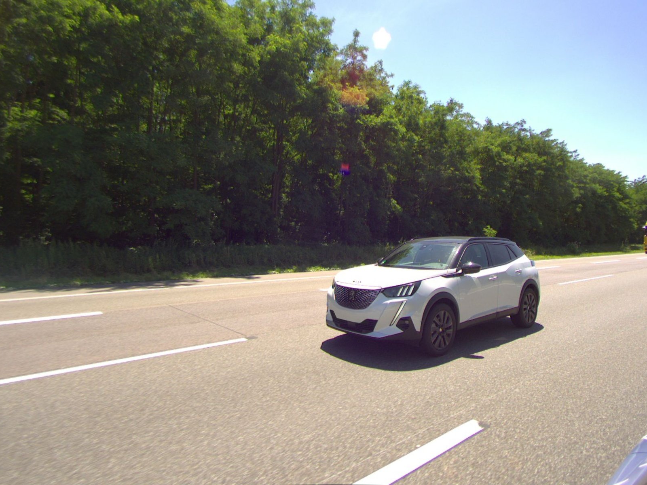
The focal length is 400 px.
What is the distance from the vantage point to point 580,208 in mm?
49049

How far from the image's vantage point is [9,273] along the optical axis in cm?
1429

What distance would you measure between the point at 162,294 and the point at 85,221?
8.38 meters

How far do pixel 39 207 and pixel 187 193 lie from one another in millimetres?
7902

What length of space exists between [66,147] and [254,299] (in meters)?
11.6

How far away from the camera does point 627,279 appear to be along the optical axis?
1451 centimetres

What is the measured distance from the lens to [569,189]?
45387 mm

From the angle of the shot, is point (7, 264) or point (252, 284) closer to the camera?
point (252, 284)

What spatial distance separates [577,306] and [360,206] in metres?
20.5

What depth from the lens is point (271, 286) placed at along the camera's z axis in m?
12.5

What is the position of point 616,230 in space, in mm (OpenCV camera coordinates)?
(47400, -1818, 63581)

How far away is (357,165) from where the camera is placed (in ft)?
85.8

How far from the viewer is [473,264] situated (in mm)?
5814

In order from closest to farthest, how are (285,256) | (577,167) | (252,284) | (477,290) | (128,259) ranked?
1. (477,290)
2. (252,284)
3. (128,259)
4. (285,256)
5. (577,167)

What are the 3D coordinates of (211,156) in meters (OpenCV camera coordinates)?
(-6.02, -4.45, 21.69)

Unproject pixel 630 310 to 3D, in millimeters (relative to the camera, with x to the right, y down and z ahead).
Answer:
(6400, 1371, 8218)

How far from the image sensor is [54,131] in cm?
1636

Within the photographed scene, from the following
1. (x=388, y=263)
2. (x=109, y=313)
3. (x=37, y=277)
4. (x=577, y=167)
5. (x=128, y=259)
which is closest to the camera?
(x=388, y=263)

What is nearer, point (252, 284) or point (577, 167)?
point (252, 284)

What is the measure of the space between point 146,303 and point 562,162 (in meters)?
47.6

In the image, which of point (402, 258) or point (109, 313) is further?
point (109, 313)

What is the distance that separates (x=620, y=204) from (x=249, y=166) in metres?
60.0

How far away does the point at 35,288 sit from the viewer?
12544 mm
